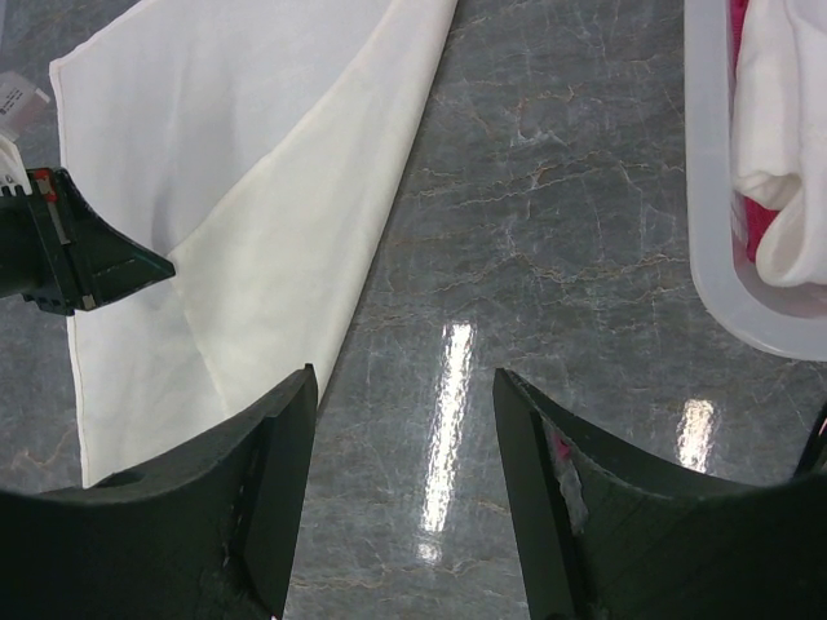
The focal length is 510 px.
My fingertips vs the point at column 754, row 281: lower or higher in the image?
Lower.
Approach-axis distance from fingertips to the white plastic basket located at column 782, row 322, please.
3 centimetres.
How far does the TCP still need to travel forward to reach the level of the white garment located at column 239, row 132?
31 centimetres.
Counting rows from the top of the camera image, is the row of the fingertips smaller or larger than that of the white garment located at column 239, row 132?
Larger.
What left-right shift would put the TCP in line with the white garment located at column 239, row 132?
Left 14 centimetres.
